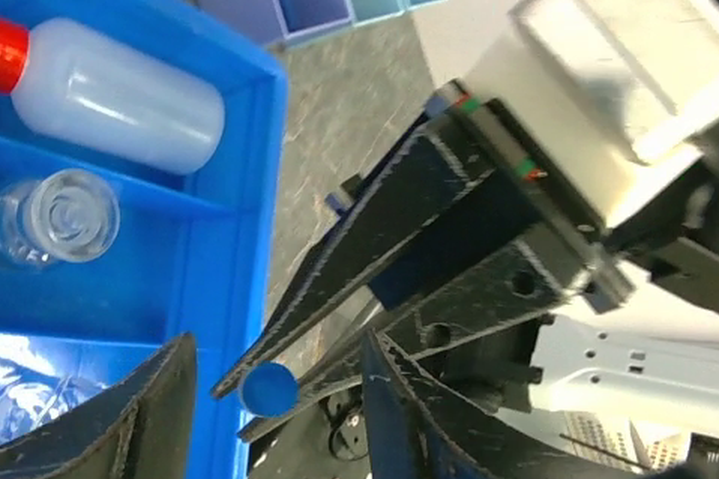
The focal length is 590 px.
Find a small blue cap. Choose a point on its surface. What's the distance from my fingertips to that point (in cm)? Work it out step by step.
Where the fingertips would meet: at (277, 340), depth ≈ 14.9 cm
Small blue cap: at (267, 388), depth ≈ 15.1 cm
Ahead = object depth - fingertip depth = 15.1 - 14.9 = 0.2 cm
Right of the fingertips ≈ -0.3 cm
Down from the fingertips ≈ 1.3 cm
Distance = √(ahead² + right² + down²) = √(0.2² + (-0.3)² + 1.3²) = 1.3 cm
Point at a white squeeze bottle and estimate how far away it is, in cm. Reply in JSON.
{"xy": [81, 87], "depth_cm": 28.9}
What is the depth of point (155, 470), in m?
0.095
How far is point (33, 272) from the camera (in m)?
0.320
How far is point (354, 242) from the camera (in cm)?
18.3
